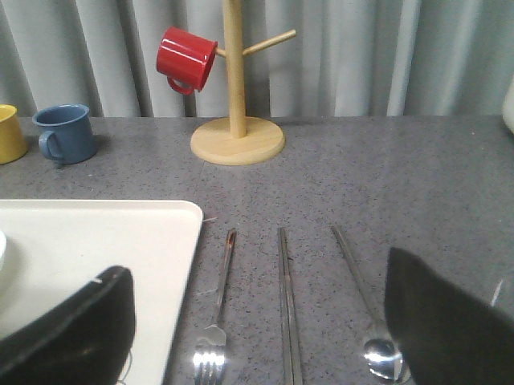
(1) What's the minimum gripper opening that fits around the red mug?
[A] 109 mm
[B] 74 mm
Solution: B
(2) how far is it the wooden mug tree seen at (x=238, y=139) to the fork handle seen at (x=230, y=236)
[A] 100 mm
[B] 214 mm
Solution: B
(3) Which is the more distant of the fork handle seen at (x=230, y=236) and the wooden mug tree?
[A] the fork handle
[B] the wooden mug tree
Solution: B
